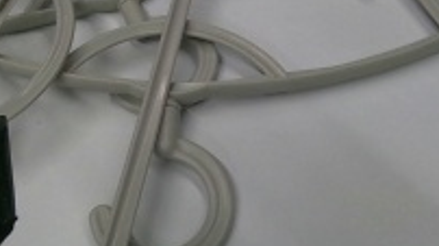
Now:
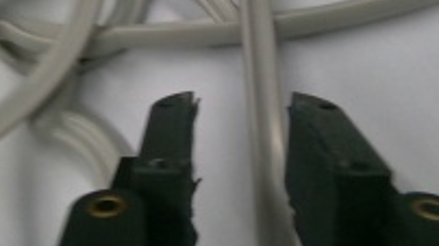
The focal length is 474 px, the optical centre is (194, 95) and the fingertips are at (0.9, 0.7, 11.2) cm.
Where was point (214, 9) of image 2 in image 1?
[268, 70]
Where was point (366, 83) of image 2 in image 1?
[370, 115]
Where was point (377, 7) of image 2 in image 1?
[372, 65]
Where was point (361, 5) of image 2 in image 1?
[362, 64]
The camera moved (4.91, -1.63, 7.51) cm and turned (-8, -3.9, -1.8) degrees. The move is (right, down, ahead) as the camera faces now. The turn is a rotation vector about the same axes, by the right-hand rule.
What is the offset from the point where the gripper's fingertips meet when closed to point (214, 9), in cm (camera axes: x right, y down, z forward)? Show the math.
Same point in image 1: (268, 70)
Lens distortion: small
With the camera's turn undone = (268, 70) rotated by (8, 3.9, 1.8) degrees = (305, 5)
Parallax in x = 305 - 214 = 91 px
Pixels from centre = 305 - 194 = 111 px
Depth = (focal length × move right - pixels from centre × move ahead) / parallax = (474 × 4.91 - 111 × 7.51) / 91 = (2327.34 - 833.61) / 91 = 1493.73 / 91 = 16.4 cm
Right of the camera = (x - centre x) × depth / focal length = (214 - 194) × 16.4 / 474 = 0.7 cm
Down from the camera = (y - centre y) × depth / focal length = (9 - 95) × 16.4 / 474 = -3.0 cm
Offset = (right, down, depth) - fingertips = (0.7, -3.0, 16.4) - (0.9, 0.7, 11.2) = (-0.2, -3.7, 5.2) cm
Between the fingers? no
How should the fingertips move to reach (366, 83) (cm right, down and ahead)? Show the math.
Same point in image 1: (370, 115)
Lens distortion: small
With the camera's turn undone = (370, 115) rotated by (8, 3.9, 1.8) degrees = (409, 55)
Parallax in x = 409 - 366 = 43 px
Pixels from centre = 409 - 194 = 215 px
Depth = (focal length × move right - pixels from centre × move ahead) / parallax = (474 × 4.91 - 215 × 7.51) / 43 = (2327.34 - 1614.65) / 43 = 712.69 / 43 = 16.6 cm
Right of the camera = (x - centre x) × depth / focal length = (366 - 194) × 16.6 / 474 = 6.0 cm
Down from the camera = (y - centre y) × depth / focal length = (83 - 95) × 16.6 / 474 = -0.4 cm
Offset = (right, down, depth) - fingertips = (6.0, -0.4, 16.6) - (0.9, 0.7, 11.2) = (5.1, -1.1, 5.4) cm
Between the fingers? no
